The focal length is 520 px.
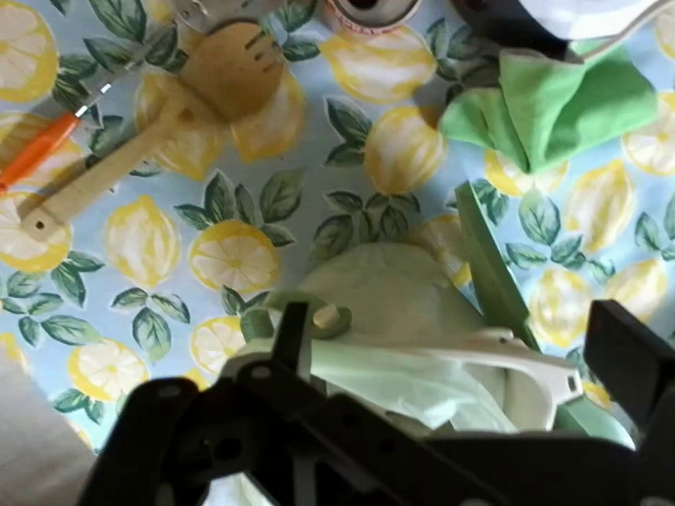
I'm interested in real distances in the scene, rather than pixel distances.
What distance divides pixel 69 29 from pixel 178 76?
9.0 cm

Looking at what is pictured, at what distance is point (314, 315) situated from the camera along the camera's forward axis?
29.1 cm

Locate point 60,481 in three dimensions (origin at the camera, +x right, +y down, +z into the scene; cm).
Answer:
(-79.0, 65.3, 149.5)

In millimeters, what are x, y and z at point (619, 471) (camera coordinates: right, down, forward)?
(48, 37, 85)

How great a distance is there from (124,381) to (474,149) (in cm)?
41.5

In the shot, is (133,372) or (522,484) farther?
(133,372)

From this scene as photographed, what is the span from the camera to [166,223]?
477 millimetres

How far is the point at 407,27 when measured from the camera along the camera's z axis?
41.3 centimetres

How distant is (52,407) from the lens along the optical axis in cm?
54.5

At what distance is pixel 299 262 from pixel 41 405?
1.251m

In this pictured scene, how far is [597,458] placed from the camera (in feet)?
0.290

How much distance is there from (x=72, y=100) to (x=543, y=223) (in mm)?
424

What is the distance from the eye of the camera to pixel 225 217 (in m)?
0.475

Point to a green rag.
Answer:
(555,113)

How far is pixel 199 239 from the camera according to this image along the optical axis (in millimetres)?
483

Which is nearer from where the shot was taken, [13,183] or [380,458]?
[380,458]

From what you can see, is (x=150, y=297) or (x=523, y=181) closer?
(x=523, y=181)

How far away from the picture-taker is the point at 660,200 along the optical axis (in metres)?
0.468
